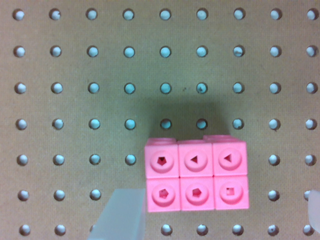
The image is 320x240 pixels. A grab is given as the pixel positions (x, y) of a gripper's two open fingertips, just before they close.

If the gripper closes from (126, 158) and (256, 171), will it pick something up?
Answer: Yes

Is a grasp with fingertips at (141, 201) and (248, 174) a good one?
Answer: Yes

